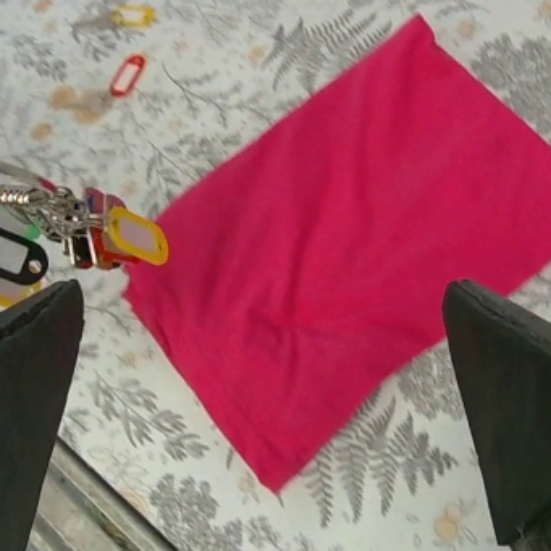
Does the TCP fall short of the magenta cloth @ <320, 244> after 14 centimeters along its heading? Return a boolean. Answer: True
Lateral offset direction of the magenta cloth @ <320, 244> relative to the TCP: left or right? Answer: Right.
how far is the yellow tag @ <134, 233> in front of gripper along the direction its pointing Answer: 11.2 centimeters.
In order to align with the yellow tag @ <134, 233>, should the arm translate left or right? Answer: Left.
